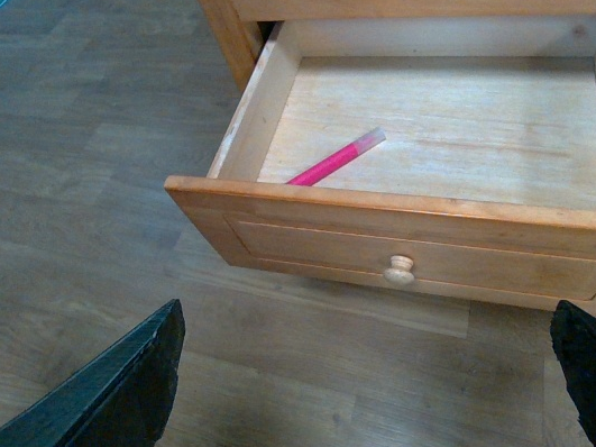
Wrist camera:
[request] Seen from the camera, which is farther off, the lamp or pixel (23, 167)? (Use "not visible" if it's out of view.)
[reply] not visible
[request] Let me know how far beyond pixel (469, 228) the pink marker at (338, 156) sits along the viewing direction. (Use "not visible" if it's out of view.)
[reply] 0.160 m
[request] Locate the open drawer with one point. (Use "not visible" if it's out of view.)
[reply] (434, 252)
